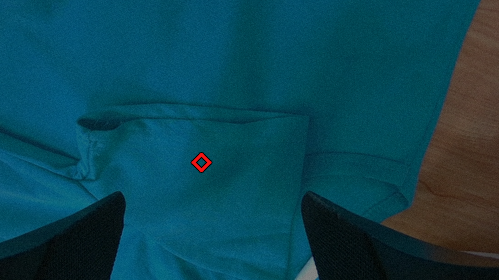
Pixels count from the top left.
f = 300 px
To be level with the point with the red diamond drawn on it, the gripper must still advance 4.7 cm.
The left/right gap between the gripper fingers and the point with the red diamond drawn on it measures 0.9 cm to the left.
